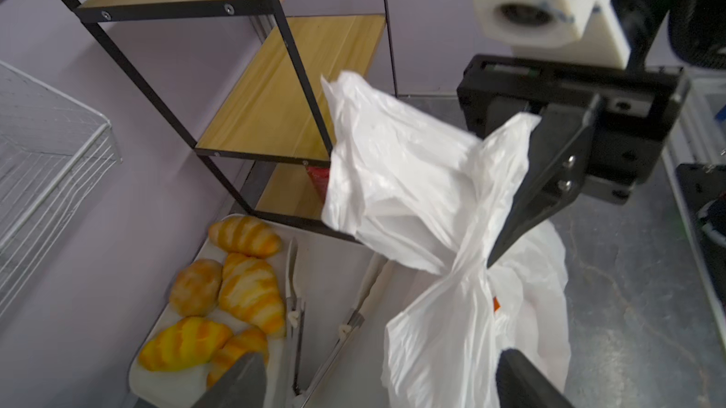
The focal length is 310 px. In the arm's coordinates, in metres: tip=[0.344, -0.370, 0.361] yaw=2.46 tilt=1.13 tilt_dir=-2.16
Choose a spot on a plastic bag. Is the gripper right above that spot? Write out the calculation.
Plastic bag: pixel (423, 184)
Spot straight below the gripper: (391, 393)
Error right in the picture ≈ 0.022 m
Error up in the picture ≈ 0.059 m
Picture right, in the arm's axes = (cos(yaw), sin(yaw)) = (cos(2.46), sin(2.46)) = (-0.777, 0.630)
Picture up, in the arm's axes = (-sin(yaw), cos(yaw)) = (-0.630, -0.777)
Move = error right × picture right + error up × picture up = 0.022 × (-0.777, 0.630) + 0.059 × (-0.630, -0.777) = (-0.054, -0.032) m
New position = tip + move = (0.344, -0.370) + (-0.054, -0.032) = (0.290, -0.402) m
Length of the move = √((-0.054)² + (-0.032)²) = 0.063 m
Lined up (within 0.02 m)? 0.063 ≥ 0.02, so no
